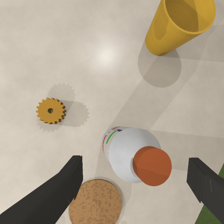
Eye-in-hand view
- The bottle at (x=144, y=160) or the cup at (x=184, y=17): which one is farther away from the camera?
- It would be the cup.
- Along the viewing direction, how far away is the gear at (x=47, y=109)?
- Somewhere near 9.7in.
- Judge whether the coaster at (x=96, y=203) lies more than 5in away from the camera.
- yep
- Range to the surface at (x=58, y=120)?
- Around 9.8in.
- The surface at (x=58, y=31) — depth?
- I'd estimate 11.0in.
